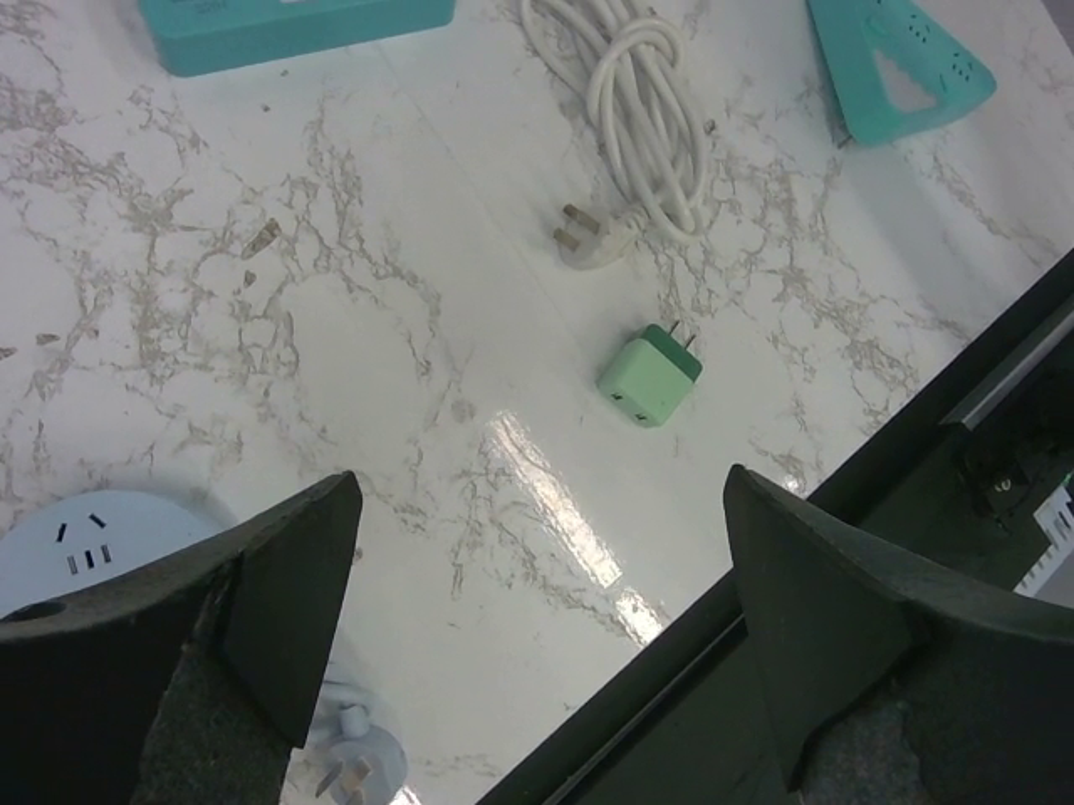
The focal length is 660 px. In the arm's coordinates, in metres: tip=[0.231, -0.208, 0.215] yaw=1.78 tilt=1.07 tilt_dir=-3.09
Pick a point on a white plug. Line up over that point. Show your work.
White plug: at (591, 244)
Going straight down, the gripper lands at: (435, 504)
Error right in the image ≈ 0.078 m
Error up in the image ≈ 0.141 m
Image right, in the arm's axes = (cos(yaw), sin(yaw)) = (cos(1.78), sin(1.78)) = (-0.208, 0.978)
Image up, in the arm's axes = (-sin(yaw), cos(yaw)) = (-0.978, -0.208)
Move = error right * image right + error up * image up = 0.078 * (-0.208, 0.978) + 0.141 * (-0.978, -0.208) = (-0.154, 0.047) m
Target = tip + move = (0.231, -0.208) + (-0.154, 0.047) = (0.077, -0.161) m
Distance to move = sqrt((-0.154)^2 + 0.047^2) = 0.161 m
Lined up to begin with (within 0.02 m)? 0.161 >= 0.02, so no
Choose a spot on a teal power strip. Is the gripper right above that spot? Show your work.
Teal power strip: at (198, 34)
Going straight down, the gripper lands at: (435, 504)
Error right in the image ≈ -0.121 m
Error up in the image ≈ 0.218 m
Image right, in the arm's axes = (cos(yaw), sin(yaw)) = (cos(1.78), sin(1.78)) = (-0.208, 0.978)
Image up, in the arm's axes = (-sin(yaw), cos(yaw)) = (-0.978, -0.208)
Move = error right * image right + error up * image up = -0.121 * (-0.208, 0.978) + 0.218 * (-0.978, -0.208) = (-0.188, -0.164) m
Target = tip + move = (0.231, -0.208) + (-0.188, -0.164) = (0.043, -0.372) m
Distance to move = sqrt((-0.188)^2 + (-0.164)^2) = 0.249 m
Lined up (within 0.02 m)? 0.249 >= 0.02, so no
